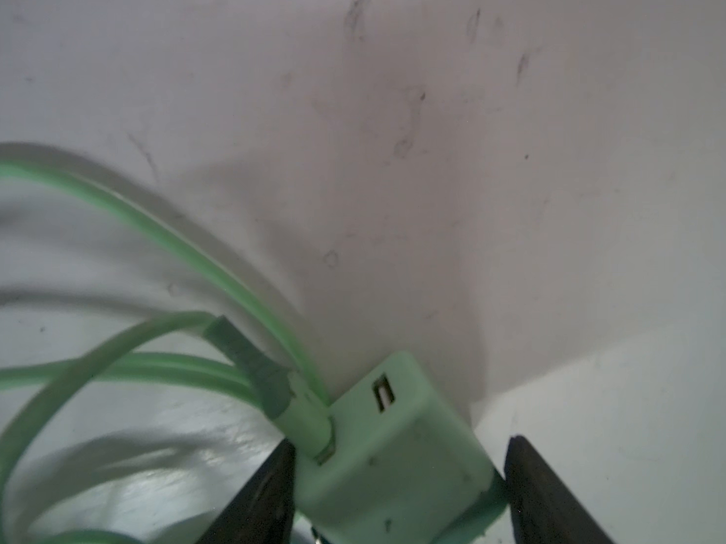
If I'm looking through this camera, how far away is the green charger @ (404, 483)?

approx. 7.9 cm

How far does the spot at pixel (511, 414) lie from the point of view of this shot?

approx. 11.0 cm

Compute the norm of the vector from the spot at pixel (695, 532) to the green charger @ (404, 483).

approx. 16.4 cm

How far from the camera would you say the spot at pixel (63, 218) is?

approx. 8.5 cm

